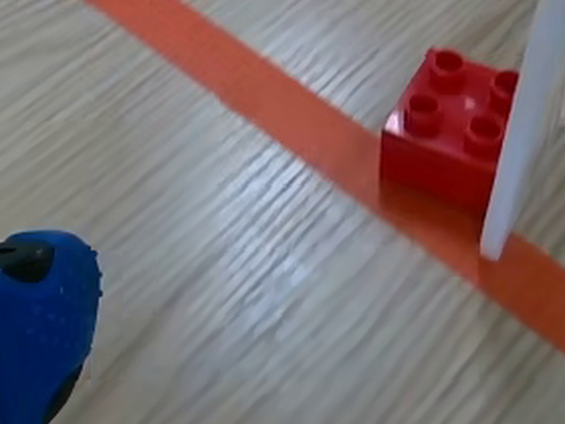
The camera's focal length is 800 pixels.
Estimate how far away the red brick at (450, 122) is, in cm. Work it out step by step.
Physical size: about 3.6 cm
Opposite edges: (426, 193), (471, 61)
Size in the image = sqrt((471 - 426)^2 + (193 - 61)^2) = 139 px
Distance from the camera = focal length * physical size / size in the image = 800 * 3.6 / 139 = 20.7 cm
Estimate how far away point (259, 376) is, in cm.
17.9
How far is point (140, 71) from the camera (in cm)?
22.3
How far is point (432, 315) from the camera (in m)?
0.19
